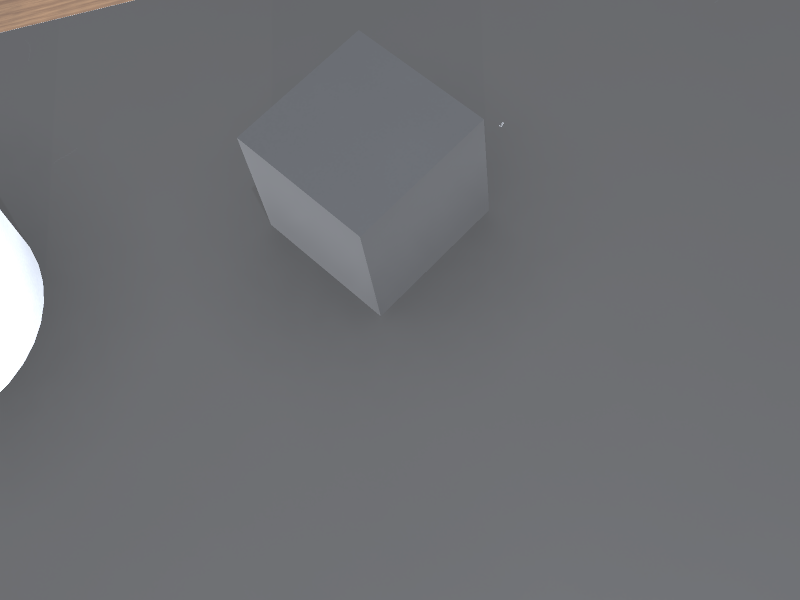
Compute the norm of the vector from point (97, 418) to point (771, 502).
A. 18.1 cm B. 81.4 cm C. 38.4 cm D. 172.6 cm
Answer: A
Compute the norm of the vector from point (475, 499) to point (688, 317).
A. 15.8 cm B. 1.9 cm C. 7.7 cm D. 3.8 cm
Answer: C
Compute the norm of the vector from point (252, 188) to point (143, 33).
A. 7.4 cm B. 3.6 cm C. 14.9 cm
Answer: A
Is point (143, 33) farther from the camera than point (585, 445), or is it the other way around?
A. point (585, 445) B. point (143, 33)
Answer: B
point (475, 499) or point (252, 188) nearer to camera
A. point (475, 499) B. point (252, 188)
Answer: A
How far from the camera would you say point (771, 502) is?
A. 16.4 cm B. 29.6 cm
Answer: B
